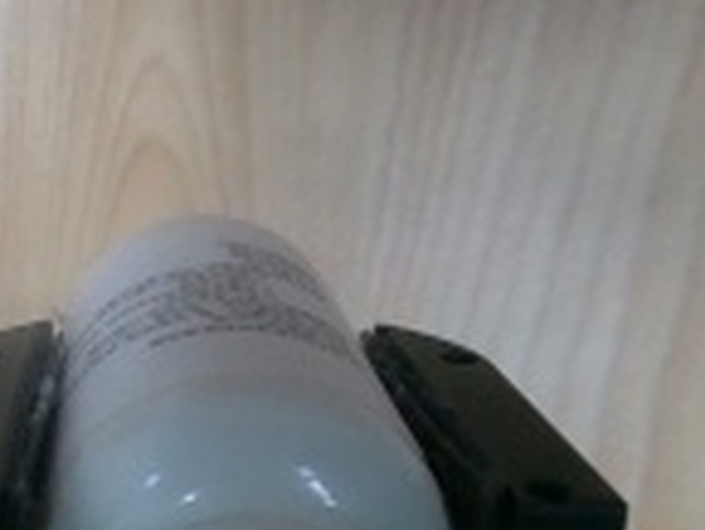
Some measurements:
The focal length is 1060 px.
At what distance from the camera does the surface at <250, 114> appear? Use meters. 0.204 m from the camera.
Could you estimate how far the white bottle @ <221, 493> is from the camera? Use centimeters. Around 7.3 cm.
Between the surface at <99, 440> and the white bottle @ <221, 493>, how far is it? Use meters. They're about 0.011 m apart.
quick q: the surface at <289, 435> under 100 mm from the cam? yep
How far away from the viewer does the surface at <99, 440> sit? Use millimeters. Somewhere near 77 mm.
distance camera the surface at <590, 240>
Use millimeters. 231 mm from the camera.
